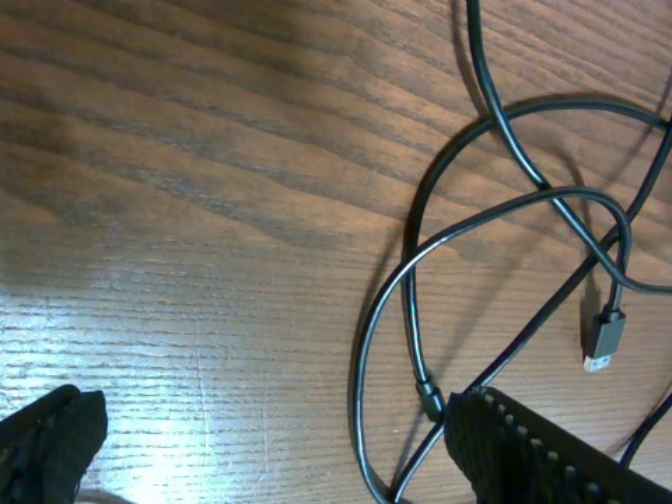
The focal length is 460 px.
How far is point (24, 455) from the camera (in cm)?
7.3
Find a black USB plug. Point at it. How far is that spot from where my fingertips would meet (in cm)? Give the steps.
Where the fingertips would meet: at (274, 414), depth ~ 9.5 cm
Black USB plug: at (601, 345), depth ~ 24.6 cm
Forward = object depth - fingertip depth = 24.6 - 9.5 = 15.1 cm
Right of the fingertips ~ 17.7 cm
Down from the fingertips ~ 1.7 cm
Distance = sqrt(forward**2 + right**2 + down**2) = sqrt(15.1**2 + 17.7**2 + 1.7**2) = 23.3 cm
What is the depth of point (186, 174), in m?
0.152
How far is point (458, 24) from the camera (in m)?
0.177
